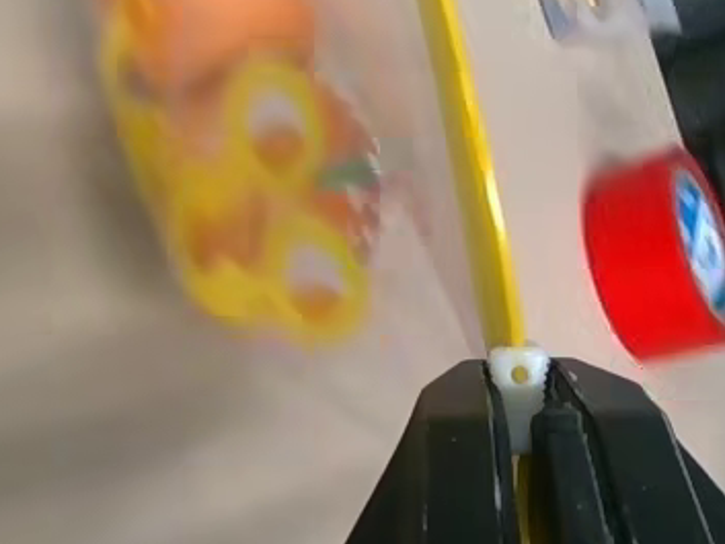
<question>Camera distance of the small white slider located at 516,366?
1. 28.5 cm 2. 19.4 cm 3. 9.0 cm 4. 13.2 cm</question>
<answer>3</answer>
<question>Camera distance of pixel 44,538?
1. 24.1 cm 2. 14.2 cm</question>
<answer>2</answer>
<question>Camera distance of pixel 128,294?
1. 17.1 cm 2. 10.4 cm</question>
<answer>1</answer>
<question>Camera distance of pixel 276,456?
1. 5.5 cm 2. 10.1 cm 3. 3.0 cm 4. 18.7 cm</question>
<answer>4</answer>
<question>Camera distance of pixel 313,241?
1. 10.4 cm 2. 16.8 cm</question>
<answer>2</answer>
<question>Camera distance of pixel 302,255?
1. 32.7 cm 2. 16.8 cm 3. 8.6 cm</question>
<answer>2</answer>
